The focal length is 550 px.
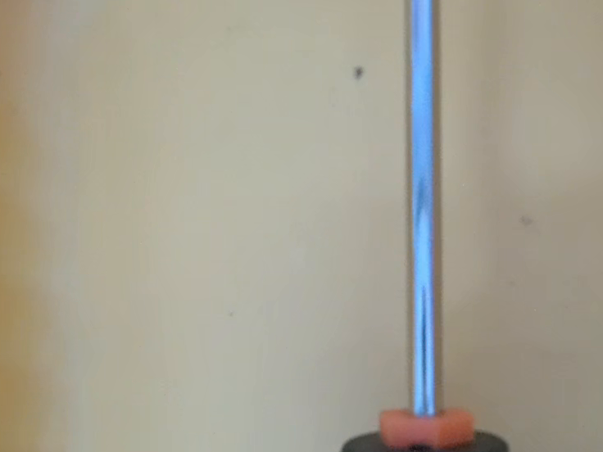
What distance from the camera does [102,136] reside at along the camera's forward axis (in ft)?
0.427

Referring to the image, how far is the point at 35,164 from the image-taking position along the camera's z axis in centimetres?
13.2

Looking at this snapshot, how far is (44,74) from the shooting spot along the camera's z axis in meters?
0.134

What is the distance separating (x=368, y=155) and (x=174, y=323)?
5.1cm

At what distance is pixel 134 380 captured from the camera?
0.122m

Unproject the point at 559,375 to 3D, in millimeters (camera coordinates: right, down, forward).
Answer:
(51, 27, 99)

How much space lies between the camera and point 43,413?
12.5 centimetres

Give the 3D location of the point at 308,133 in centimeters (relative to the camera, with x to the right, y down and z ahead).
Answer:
(0.3, -1.6, 11.7)

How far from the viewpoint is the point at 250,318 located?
116mm

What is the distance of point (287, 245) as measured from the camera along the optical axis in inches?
4.55

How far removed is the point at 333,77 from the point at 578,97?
48 mm

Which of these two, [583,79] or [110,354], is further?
[110,354]

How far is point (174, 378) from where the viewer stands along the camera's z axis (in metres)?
0.120

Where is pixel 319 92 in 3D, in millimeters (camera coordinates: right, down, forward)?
(5, -24, 117)

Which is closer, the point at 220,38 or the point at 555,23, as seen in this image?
the point at 555,23

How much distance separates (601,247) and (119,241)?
0.097m

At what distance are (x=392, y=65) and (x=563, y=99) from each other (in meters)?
0.034

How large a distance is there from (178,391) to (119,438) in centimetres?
1.6

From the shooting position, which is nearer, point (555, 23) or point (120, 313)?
point (555, 23)

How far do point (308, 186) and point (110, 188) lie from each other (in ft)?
0.135

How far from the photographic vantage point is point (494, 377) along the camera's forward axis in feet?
0.337
